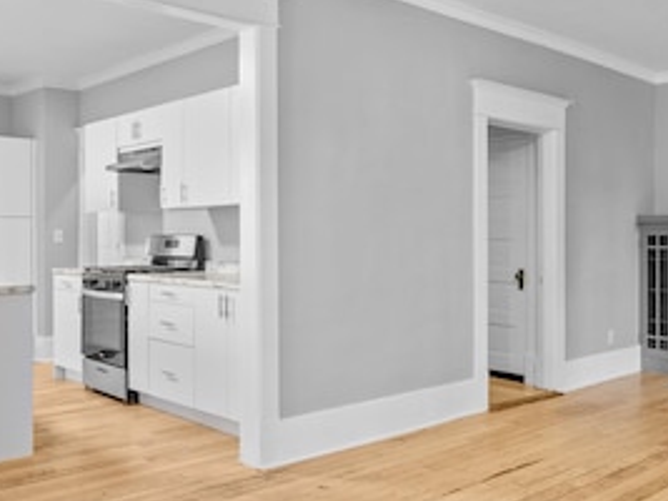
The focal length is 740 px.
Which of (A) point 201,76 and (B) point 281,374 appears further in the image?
(A) point 201,76

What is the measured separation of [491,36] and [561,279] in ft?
6.05

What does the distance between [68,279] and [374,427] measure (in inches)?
120

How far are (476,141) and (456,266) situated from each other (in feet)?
2.77

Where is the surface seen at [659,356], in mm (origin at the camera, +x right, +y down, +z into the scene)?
(2816, 918, 6142)

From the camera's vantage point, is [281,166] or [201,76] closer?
[281,166]

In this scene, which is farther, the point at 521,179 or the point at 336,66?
the point at 521,179

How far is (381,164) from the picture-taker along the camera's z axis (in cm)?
437

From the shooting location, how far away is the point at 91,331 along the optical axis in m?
5.91

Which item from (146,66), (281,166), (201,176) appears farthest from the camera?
(146,66)

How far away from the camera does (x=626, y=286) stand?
6.14 meters

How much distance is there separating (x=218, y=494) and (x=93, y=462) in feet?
3.02

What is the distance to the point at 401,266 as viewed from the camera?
4.47m

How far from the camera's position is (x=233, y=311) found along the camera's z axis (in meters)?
4.42

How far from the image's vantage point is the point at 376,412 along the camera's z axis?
4.32 m

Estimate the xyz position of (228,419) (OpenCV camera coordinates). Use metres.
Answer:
(-0.59, 0.99, 4.50)

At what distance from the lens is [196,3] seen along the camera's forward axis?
11.8 ft

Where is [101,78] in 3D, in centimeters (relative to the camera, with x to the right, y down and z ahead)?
(-206, -155, 703)

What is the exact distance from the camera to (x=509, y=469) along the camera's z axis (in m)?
3.69

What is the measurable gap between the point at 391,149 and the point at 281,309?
1191 millimetres

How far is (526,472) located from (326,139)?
2.04 metres

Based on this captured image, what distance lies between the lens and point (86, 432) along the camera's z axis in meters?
4.71

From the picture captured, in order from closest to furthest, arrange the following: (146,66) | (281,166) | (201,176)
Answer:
(281,166), (201,176), (146,66)
